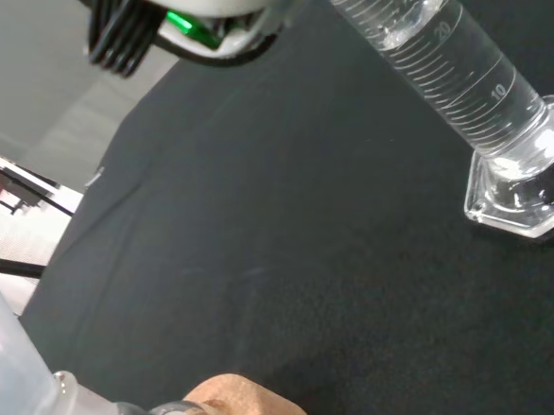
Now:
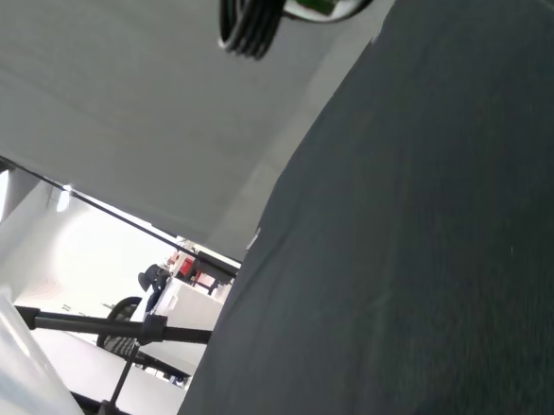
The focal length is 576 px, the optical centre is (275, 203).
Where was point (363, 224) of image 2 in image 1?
[233, 196]
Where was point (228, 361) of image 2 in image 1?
[72, 300]
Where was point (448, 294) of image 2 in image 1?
[317, 276]
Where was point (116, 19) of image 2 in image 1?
out of view
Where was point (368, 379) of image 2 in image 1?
[241, 335]
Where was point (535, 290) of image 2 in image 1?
[387, 286]
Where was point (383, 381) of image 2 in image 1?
[256, 338]
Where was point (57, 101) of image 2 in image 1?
out of view
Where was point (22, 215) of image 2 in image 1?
out of view
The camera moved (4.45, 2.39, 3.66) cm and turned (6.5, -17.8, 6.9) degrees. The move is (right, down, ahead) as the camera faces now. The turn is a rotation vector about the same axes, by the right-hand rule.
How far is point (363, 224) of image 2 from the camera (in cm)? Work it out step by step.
In image 1: (233, 196)
Lens distortion: small
With the camera's turn undone = (233, 196) rotated by (-6.5, 17.8, -6.9) degrees = (418, 257)
Parallax in x = 418 − 363 = 55 px
Pixels from centre = 418 − 275 = 143 px
Depth = (focal length × move right − pixels from centre × move ahead) / parallax = (576 × 4.45 − 143 × 3.66) / 55 = (2563.2 − 523.38) / 55 = 2039.82 / 55 = 37.1 cm
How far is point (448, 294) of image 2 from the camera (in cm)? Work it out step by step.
In image 1: (317, 276)
Lens distortion: small
With the camera's turn undone = (317, 276) rotated by (-6.5, 17.8, -6.9) degrees = (524, 335)
Parallax in x = 524 − 448 = 76 px
Pixels from centre = 524 − 275 = 249 px
Depth = (focal length × move right − pixels from centre × move ahead) / parallax = (576 × 4.45 − 249 × 3.66) / 76 = (2563.2 − 911.34) / 76 = 1651.86 / 76 = 21.7 cm
